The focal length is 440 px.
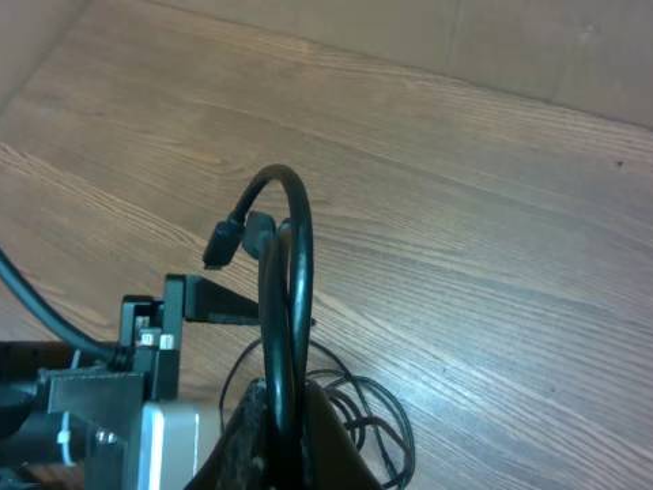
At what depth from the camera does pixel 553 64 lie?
1.888 feet

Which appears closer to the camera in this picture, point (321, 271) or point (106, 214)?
point (321, 271)

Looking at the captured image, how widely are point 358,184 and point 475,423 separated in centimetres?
32.9

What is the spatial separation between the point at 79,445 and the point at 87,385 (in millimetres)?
29

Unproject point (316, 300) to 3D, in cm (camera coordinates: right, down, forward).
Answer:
(-1.4, 7.0, 56.3)

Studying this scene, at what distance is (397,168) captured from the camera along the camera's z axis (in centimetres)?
62.0

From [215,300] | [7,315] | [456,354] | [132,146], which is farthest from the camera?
[132,146]

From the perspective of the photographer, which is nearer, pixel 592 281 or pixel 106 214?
pixel 592 281

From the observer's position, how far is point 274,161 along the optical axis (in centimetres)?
65.2

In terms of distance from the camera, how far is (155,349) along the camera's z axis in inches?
7.81

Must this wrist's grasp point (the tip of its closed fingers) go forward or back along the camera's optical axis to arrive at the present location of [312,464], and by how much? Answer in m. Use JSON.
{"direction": "back", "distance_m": 0.033}

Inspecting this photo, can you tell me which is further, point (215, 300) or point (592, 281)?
point (592, 281)

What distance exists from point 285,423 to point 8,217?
2.606 feet

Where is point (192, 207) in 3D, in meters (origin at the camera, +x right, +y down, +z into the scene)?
(-0.198, -0.055, 0.640)

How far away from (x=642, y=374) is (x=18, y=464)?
56.0 cm

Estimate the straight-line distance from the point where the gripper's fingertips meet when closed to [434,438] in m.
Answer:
0.448

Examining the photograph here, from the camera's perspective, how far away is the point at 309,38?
0.731 metres

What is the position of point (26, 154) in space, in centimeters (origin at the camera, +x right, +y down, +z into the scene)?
(-52.1, -15.7, 72.8)

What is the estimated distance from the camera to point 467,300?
539 mm

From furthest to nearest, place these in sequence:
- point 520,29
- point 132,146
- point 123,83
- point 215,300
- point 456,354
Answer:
point 123,83, point 132,146, point 520,29, point 456,354, point 215,300

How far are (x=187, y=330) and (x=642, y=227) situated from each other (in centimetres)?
57.5

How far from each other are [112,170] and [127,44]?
0.278 metres

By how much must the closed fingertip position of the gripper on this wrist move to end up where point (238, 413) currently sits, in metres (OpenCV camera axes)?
(-0.009, -0.005, -0.017)

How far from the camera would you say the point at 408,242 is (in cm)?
57.7

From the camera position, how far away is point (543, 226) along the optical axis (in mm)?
562

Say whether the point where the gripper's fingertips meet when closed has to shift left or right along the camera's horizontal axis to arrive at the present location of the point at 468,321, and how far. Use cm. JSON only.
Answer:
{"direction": "right", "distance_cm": 17.2}

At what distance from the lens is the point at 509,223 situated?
569mm
